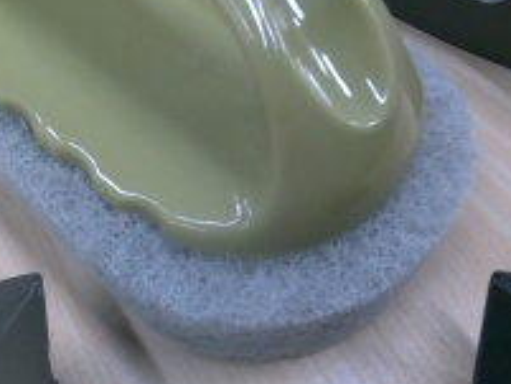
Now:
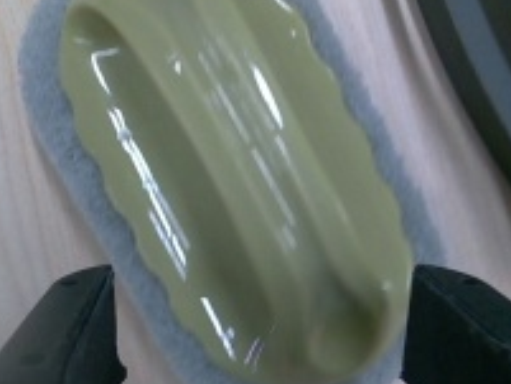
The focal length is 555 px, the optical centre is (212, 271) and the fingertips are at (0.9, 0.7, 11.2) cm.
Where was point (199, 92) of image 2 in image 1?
out of view
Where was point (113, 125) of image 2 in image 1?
out of view
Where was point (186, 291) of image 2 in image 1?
[116, 148]
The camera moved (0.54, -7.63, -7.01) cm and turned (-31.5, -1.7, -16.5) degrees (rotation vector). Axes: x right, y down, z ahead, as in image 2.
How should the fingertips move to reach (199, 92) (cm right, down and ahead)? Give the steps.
Same point in image 1: out of view, so can't triangulate
Depth ≈ 12.4 cm
Right of the camera = (x - centre x) · depth / focal length = (199 - 212) · 12.4 / 555 = -0.3 cm
Down from the camera = (y - centre y) · depth / focal length = (92 - 271) · 12.4 / 555 = -4.0 cm
Offset = (right, down, depth) - fingertips = (-0.3, -4.0, 12.4) - (0.9, 0.7, 11.2) = (-1.2, -4.7, 1.2) cm
Between the fingers? no
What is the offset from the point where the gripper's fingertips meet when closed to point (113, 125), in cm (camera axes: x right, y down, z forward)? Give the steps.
Same point in image 1: out of view, so can't triangulate
Depth ≈ 13.7 cm
Right of the camera = (x - centre x) · depth / focal length = (113 - 212) · 13.7 / 555 = -2.4 cm
Down from the camera = (y - centre y) · depth / focal length = (125 - 271) · 13.7 / 555 = -3.6 cm
Offset = (right, down, depth) - fingertips = (-2.4, -3.6, 13.7) - (0.9, 0.7, 11.2) = (-3.3, -4.3, 2.5) cm
Between the fingers? no
